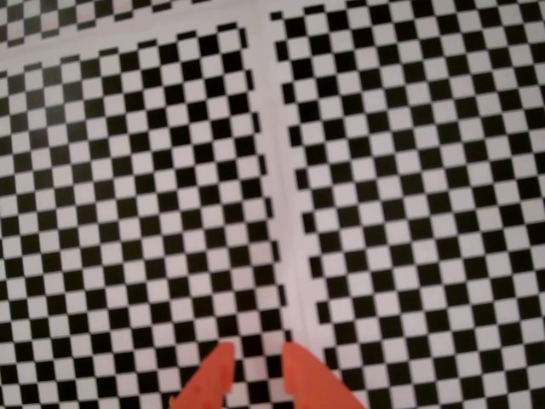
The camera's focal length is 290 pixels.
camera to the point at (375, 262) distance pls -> 8.8 cm
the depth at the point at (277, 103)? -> 8.9 cm
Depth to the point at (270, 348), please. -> 8.8 cm
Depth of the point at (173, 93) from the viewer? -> 9.0 cm
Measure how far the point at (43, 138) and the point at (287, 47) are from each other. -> 8.0 cm
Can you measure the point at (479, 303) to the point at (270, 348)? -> 6.3 cm
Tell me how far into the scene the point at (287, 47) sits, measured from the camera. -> 8.9 cm
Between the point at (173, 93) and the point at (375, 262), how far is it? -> 7.9 cm
